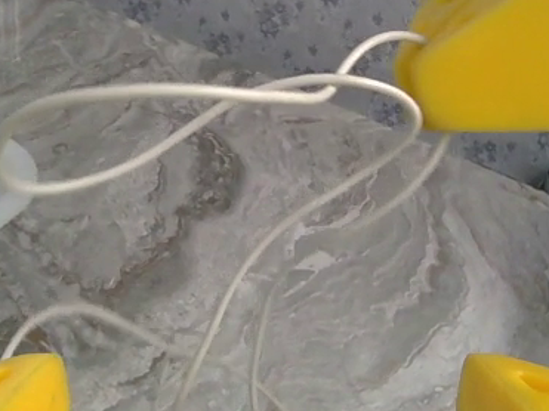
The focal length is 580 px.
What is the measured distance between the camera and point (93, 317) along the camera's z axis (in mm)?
386

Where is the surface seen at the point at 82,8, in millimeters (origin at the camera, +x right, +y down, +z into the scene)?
(-223, -229, 650)

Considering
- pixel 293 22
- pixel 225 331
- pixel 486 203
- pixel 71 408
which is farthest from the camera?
pixel 293 22

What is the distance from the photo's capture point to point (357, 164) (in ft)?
1.88

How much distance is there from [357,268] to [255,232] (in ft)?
0.29

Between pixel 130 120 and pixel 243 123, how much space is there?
11.0cm

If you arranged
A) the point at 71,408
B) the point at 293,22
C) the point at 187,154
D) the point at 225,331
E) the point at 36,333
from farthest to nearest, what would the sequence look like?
the point at 293,22, the point at 187,154, the point at 225,331, the point at 36,333, the point at 71,408

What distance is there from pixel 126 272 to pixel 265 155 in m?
0.19

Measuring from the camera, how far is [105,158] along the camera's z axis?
491mm

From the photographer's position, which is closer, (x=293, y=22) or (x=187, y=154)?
(x=187, y=154)

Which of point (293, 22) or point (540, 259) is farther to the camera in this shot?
point (293, 22)

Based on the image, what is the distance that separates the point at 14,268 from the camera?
15.54 inches

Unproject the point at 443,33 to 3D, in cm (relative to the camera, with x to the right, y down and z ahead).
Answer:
(3.2, -3.3, 11.1)

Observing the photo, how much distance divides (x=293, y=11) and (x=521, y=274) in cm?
37.4

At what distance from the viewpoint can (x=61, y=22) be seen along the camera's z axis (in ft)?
2.03

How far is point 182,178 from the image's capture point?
49.7cm

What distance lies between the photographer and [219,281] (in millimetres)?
434

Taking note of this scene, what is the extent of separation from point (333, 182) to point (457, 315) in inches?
6.29

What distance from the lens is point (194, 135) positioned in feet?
1.77

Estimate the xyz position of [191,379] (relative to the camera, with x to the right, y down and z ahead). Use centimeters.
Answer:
(-5.2, 10.8, 36.8)

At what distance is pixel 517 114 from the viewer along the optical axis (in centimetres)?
10.8

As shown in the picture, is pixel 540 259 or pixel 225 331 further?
pixel 540 259
